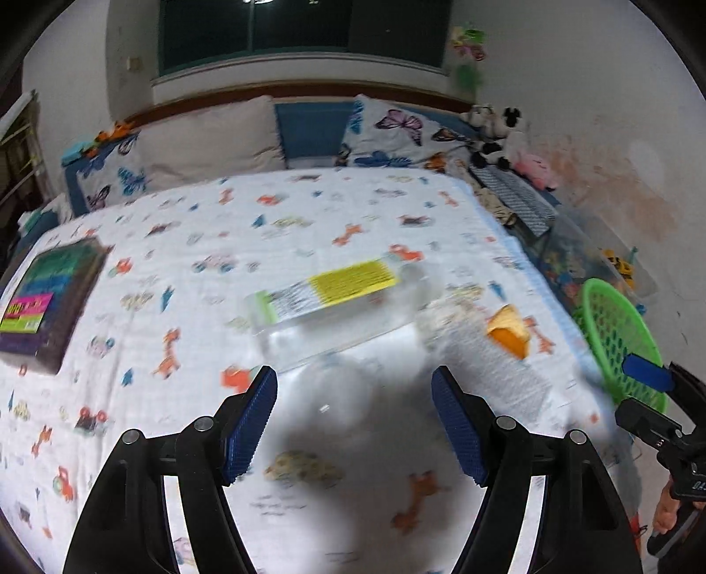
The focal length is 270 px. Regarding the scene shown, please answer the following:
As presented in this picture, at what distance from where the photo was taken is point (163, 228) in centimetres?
32.2

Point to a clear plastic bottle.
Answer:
[340,300]

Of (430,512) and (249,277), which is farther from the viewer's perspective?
(249,277)

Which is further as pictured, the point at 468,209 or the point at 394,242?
the point at 468,209

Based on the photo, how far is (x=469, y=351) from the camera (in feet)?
0.498

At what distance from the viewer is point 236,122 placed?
800 mm

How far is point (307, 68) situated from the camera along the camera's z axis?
1241 millimetres

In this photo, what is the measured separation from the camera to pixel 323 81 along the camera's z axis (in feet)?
3.971

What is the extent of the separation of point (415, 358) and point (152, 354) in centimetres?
24.0

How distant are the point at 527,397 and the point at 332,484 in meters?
0.137

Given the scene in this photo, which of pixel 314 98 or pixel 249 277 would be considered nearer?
pixel 249 277

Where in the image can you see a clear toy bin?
(618,265)

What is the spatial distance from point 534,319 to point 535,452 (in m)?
0.255

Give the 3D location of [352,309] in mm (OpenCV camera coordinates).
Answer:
(0, 8, 251)

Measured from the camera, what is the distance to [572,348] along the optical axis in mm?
236

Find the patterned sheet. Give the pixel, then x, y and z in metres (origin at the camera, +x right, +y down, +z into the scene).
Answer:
(185, 336), at (-0.152, 0.033, 0.214)

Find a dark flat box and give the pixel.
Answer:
(44, 300)

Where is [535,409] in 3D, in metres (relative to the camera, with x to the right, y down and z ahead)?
(0.110, 0.066, 0.128)

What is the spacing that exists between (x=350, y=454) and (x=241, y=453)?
0.386 feet

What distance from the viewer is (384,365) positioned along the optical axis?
215 mm

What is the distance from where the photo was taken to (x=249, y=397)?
88 mm

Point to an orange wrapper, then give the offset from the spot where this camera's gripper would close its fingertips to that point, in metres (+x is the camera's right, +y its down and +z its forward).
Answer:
(508, 331), offset (0.136, -0.007, 0.079)
